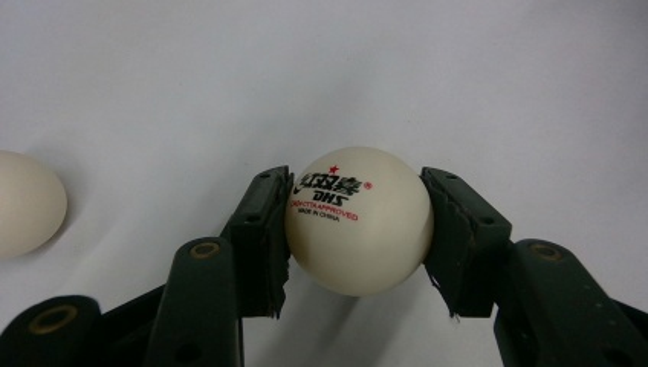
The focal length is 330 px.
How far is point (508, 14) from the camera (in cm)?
16.5
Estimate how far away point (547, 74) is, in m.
0.15
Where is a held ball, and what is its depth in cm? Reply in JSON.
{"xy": [359, 220], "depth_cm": 6.7}
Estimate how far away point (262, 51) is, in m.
0.16
